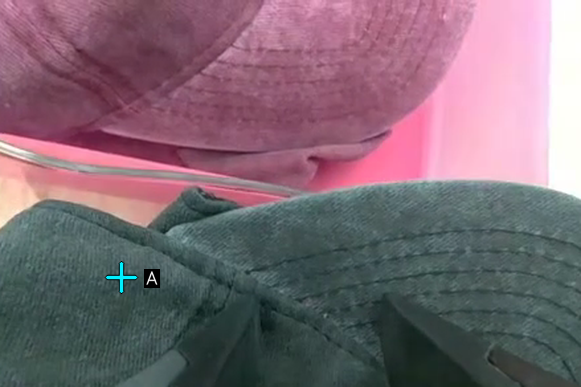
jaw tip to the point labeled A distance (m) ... 0.05
